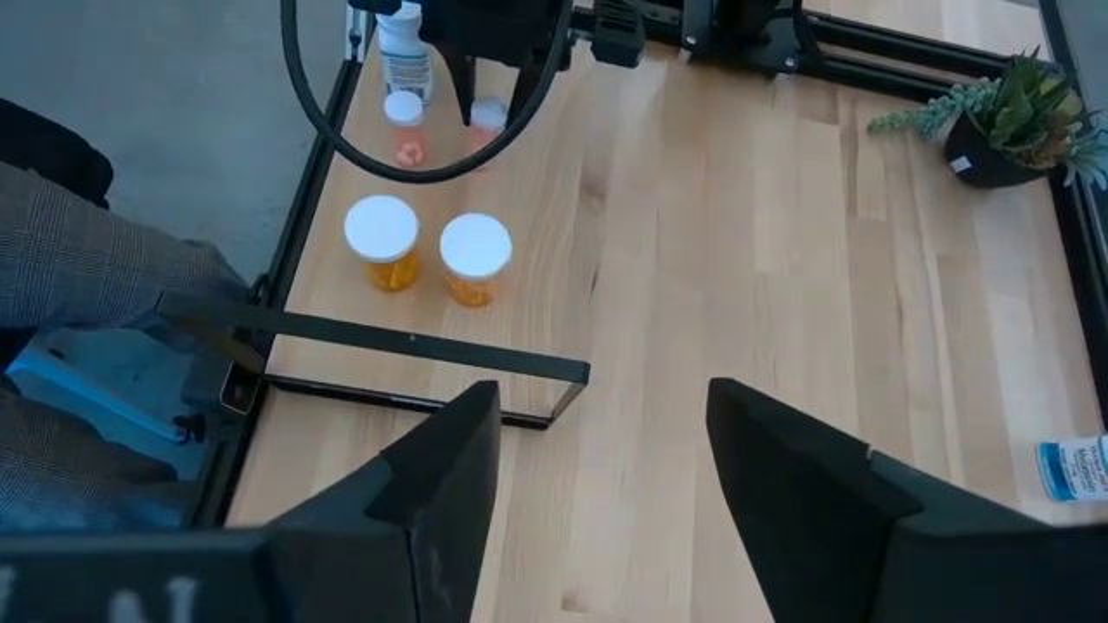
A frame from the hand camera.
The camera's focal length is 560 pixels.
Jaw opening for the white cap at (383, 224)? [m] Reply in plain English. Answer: About 0.044 m across.
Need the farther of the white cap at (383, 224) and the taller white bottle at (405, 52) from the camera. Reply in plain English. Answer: That's the taller white bottle.
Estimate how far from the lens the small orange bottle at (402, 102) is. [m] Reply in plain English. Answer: Maybe 0.392 m.
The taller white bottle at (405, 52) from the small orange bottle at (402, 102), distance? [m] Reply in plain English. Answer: Roughly 0.049 m in a straight line.
